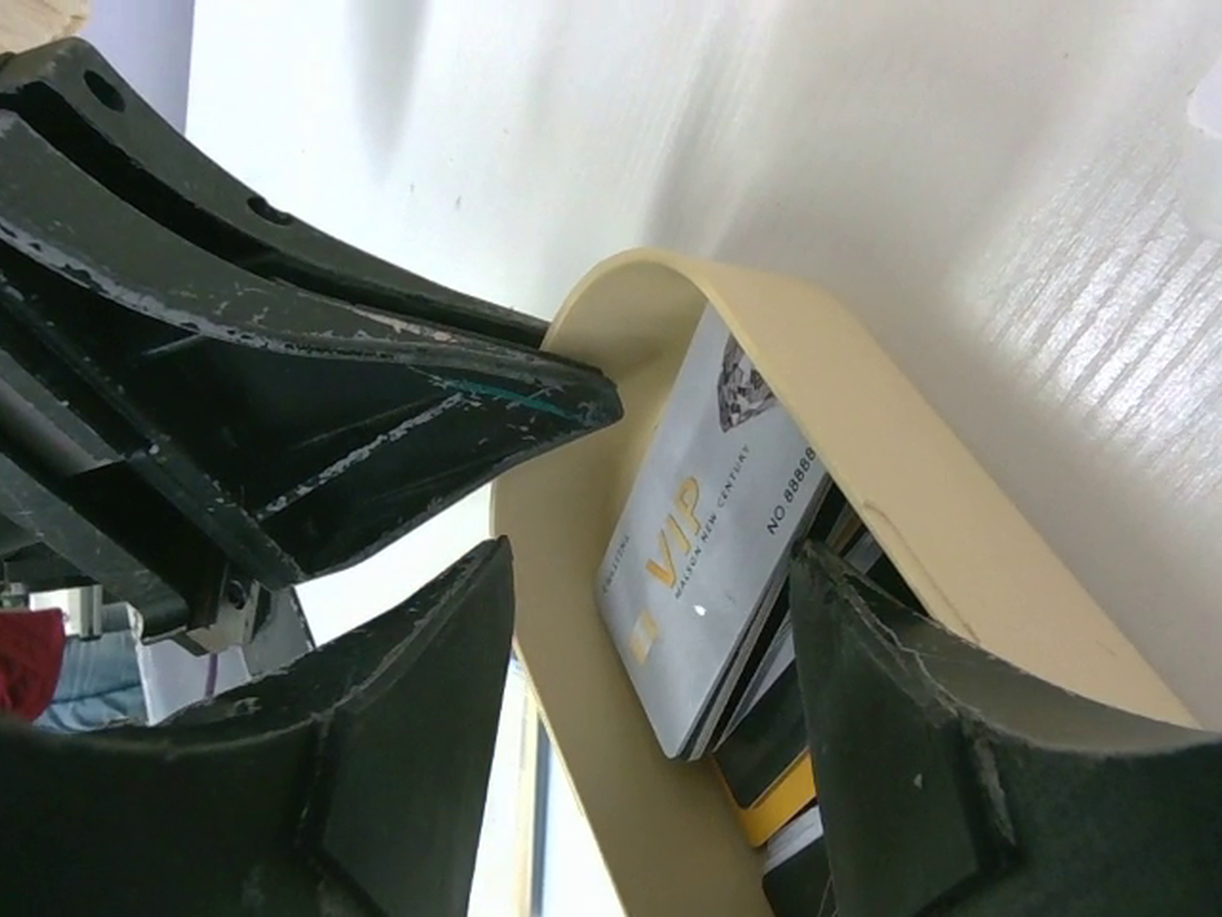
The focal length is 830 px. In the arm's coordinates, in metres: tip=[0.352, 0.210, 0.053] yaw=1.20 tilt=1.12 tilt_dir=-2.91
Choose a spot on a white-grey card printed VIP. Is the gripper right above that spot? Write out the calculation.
White-grey card printed VIP: pixel (730, 472)
Where the gripper would land: (725, 543)
Offset right in the picture ≈ 0.001 m
Offset up in the picture ≈ 0.014 m
Picture right, in the arm's axes = (cos(yaw), sin(yaw)) = (cos(1.20), sin(1.20)) = (0.362, 0.932)
Picture up, in the arm's axes = (-sin(yaw), cos(yaw)) = (-0.932, 0.362)
Move = offset right · picture right + offset up · picture up = 0.001 · (0.362, 0.932) + 0.014 · (-0.932, 0.362) = (-0.013, 0.006) m
Target = tip + move = (0.352, 0.210) + (-0.013, 0.006) = (0.339, 0.216) m
Length of the move = √((-0.013)² + 0.006²) = 0.014 m
Lined up (within 0.02 m)? 0.014 < 0.02, so yes
